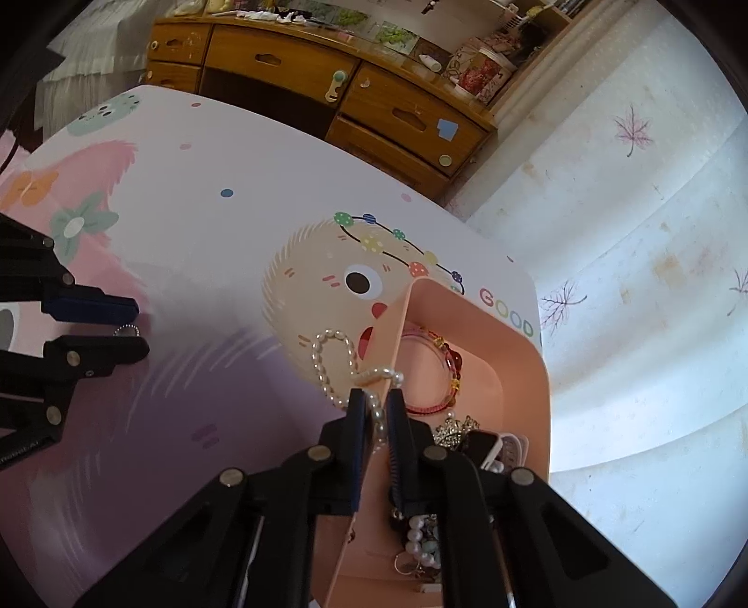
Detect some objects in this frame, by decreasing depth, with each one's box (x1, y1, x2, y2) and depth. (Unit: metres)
- red beaded bracelet: [403, 328, 462, 416], 0.196 m
- silver rhinestone jewelry: [432, 412, 480, 450], 0.146 m

